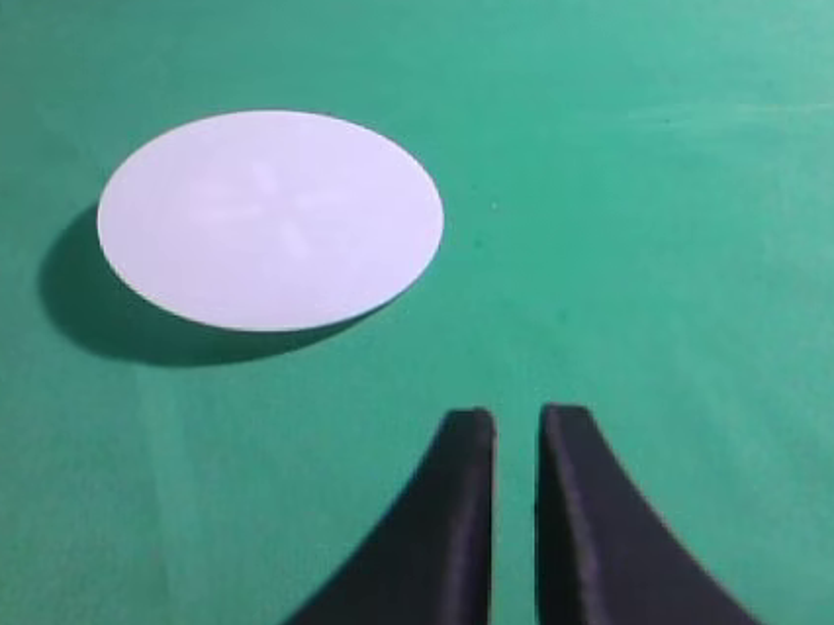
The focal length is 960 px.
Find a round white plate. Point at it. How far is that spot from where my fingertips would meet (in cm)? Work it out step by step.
Where the fingertips would meet: at (522, 482), depth ≈ 12.0 cm
Round white plate: at (253, 220), depth ≈ 33.8 cm
Forward = object depth − fingertip depth = 33.8 − 12.0 = 21.8 cm
Right of the fingertips ≈ -9.0 cm
Down from the fingertips ≈ -3.5 cm
Straight-line distance = √(forward² + right² + down²) = √(21.8² + (-9.0)² + (-3.5)²) = 23.8 cm
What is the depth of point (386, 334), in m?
0.31
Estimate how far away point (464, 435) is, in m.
0.11
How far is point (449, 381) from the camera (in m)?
0.29
